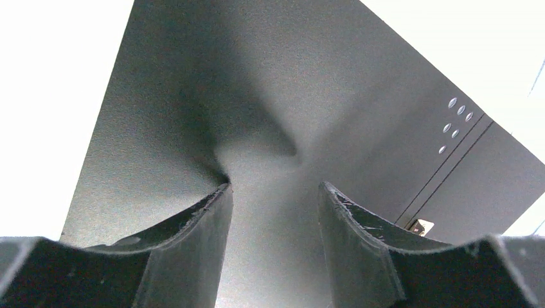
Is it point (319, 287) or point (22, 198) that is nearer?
point (22, 198)

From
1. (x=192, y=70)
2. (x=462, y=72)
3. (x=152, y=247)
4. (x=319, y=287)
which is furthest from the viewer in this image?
(x=319, y=287)

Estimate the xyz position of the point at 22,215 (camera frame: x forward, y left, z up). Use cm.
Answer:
(11.8, 10.8, -2.6)

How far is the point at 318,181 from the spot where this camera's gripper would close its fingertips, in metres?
0.043

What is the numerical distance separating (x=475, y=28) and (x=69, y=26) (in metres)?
0.206

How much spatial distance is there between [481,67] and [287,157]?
14.7 cm

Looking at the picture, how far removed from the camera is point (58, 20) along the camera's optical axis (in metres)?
0.090

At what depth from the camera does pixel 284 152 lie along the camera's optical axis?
15.6 cm

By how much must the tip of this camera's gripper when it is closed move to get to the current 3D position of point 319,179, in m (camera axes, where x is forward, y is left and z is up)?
(0.030, -0.030, 0.003)

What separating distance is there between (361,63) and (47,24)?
5.23 inches

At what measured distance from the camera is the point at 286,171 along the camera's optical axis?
164 mm

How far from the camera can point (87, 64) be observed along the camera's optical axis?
0.099 m

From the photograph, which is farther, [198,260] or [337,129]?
[337,129]

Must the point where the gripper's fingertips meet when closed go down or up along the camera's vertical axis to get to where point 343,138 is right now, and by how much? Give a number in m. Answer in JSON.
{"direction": "up", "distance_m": 0.029}

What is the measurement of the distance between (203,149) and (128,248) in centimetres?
7.6

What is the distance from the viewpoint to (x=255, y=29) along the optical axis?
0.380ft

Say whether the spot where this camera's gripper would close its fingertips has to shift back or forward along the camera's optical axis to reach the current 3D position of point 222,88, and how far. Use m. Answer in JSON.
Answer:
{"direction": "back", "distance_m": 0.026}

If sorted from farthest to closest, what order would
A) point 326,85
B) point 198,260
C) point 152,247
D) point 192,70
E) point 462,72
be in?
1. point 462,72
2. point 326,85
3. point 192,70
4. point 198,260
5. point 152,247

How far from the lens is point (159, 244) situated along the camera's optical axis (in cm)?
7.0

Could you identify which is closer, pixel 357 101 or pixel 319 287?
pixel 357 101

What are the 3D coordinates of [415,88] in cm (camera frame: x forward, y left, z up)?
(17.1, -8.8, 4.1)

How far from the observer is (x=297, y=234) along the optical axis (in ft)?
0.657

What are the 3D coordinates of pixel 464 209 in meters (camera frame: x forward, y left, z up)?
(0.292, -0.203, -0.059)

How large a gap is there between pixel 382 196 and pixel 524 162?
7.57 inches

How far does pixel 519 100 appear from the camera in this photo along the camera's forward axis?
223 mm

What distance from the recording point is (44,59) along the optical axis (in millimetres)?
94
